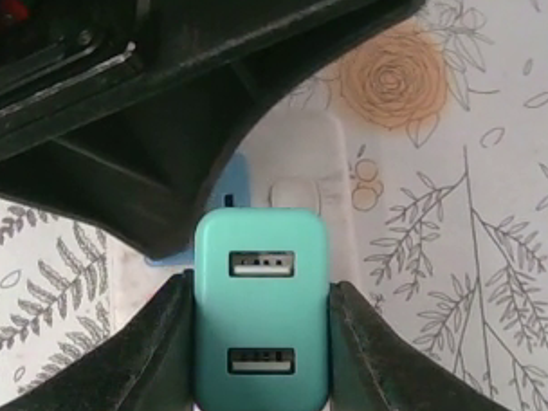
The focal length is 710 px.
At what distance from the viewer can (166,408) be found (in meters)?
0.088

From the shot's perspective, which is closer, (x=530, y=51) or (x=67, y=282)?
(x=67, y=282)

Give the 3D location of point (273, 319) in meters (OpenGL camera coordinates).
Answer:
(0.000, -0.021, -0.131)

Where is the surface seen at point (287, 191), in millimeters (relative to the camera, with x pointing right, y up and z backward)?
(5, 5, -255)

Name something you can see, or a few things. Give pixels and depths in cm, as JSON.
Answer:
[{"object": "plug", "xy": [262, 336], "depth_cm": 13.1}]

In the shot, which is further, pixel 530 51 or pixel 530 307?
pixel 530 51

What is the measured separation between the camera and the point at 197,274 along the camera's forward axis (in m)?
0.132

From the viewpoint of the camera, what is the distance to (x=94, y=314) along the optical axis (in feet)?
0.796

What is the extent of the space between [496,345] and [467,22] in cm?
12.3

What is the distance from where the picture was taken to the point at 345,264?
9.89 inches

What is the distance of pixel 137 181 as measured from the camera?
0.575 feet

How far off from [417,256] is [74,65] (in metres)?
0.156

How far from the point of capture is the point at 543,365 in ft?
0.810

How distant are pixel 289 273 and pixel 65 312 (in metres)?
0.134

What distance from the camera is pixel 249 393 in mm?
131

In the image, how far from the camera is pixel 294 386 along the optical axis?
0.131 meters

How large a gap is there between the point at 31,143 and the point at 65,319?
116 mm

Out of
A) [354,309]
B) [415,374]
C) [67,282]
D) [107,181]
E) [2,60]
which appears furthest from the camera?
[67,282]
